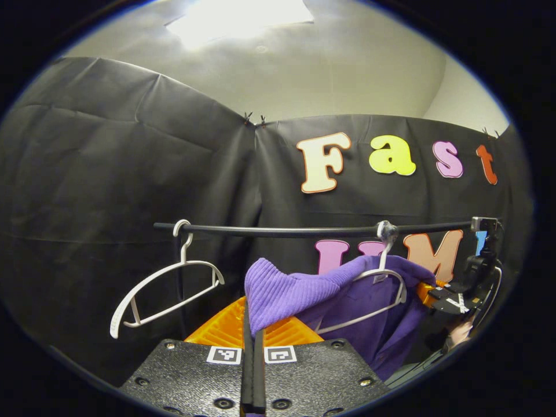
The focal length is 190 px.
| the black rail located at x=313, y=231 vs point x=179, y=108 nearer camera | black rail located at x=313, y=231 |
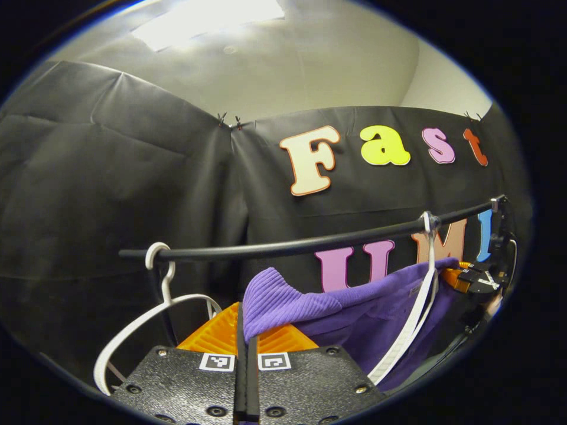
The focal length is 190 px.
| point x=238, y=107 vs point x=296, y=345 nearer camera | point x=296, y=345 |
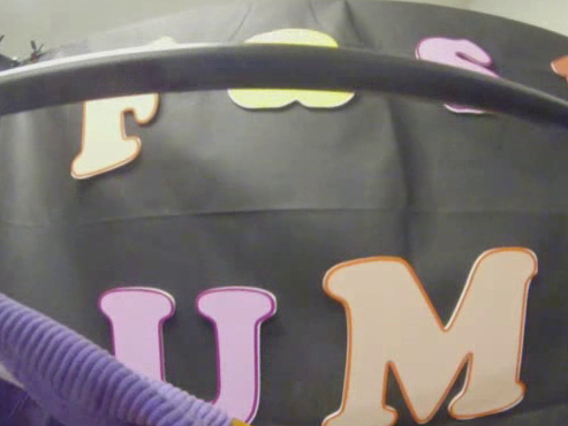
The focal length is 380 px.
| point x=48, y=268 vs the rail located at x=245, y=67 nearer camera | rail located at x=245, y=67 |
